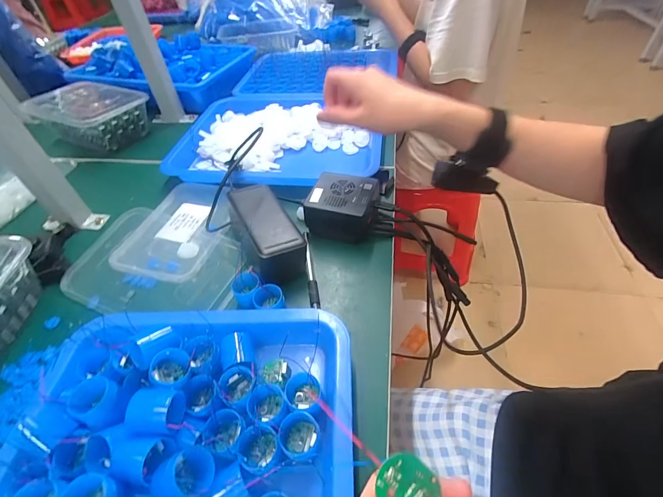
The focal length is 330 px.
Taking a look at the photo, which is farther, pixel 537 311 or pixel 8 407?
pixel 537 311

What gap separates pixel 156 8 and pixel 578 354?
1.840 meters

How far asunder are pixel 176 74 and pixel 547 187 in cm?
66.0

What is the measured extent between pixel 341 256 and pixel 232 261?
128 millimetres

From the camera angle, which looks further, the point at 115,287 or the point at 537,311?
the point at 537,311

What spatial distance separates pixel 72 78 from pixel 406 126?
78.4 cm

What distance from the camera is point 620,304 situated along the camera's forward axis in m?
1.125

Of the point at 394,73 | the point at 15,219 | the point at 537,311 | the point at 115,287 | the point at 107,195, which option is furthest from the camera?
the point at 537,311

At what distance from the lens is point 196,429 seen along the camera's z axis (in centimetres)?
25.5

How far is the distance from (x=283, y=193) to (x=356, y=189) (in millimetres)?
142

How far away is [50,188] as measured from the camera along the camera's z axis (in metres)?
0.431

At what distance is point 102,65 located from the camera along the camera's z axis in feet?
2.349

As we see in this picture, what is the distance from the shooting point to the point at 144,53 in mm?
583

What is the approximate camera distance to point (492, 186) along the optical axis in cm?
37.7

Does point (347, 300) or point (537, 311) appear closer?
point (347, 300)

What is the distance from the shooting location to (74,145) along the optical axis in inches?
24.66

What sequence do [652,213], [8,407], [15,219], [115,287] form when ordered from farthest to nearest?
1. [15,219]
2. [115,287]
3. [8,407]
4. [652,213]

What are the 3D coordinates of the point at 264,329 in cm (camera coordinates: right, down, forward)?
(-6.2, 7.6, 31.1)

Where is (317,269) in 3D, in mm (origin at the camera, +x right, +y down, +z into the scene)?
(-16, 24, 382)

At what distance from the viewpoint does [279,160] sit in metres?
0.544

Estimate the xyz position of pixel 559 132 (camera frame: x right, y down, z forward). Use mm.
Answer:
(222, -113, 324)

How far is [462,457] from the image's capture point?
1.290ft

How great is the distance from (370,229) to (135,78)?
0.609 metres
